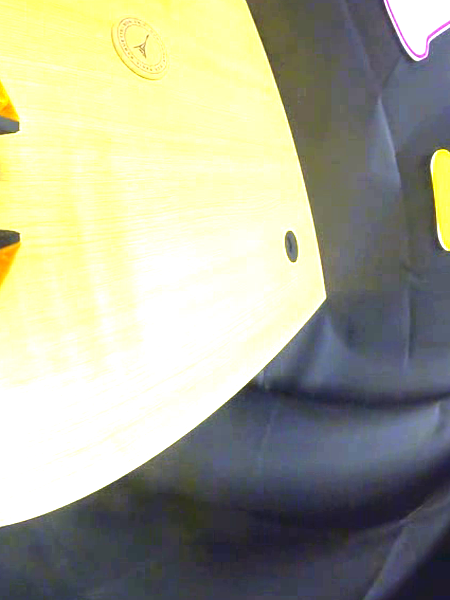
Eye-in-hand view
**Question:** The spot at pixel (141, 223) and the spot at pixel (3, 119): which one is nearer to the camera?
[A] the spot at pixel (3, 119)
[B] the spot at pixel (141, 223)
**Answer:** A

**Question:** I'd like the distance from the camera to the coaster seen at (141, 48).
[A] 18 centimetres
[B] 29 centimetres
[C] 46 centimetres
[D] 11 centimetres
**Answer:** B

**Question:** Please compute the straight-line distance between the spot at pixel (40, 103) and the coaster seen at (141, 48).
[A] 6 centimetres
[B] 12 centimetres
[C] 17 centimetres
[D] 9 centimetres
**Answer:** C

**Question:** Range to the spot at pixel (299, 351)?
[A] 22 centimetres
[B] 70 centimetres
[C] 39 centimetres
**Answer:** B

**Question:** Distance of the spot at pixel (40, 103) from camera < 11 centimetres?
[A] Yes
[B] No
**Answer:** B

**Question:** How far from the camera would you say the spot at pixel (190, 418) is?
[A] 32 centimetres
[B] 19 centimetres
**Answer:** A

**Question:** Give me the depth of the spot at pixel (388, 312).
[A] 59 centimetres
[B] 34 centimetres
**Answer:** A

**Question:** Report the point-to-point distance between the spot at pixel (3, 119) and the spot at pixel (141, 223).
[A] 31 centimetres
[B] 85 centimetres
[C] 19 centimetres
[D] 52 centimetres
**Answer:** C

